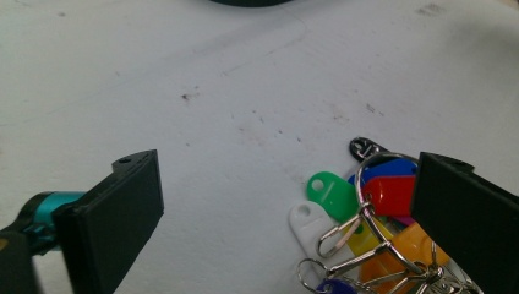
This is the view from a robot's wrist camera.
Question: Give an estimate of the overall length of the green tag at 331,191. Use m.
Answer: 0.032

Question: The green tag at 331,191 width? Use m.
Answer: 0.021

Question: From where this photo was taken, how far away is the green tag at 331,191? Use m.
Answer: 0.157

Question: I want to know how far the blue tag at 400,167 is from the camera. Use m.
Answer: 0.167

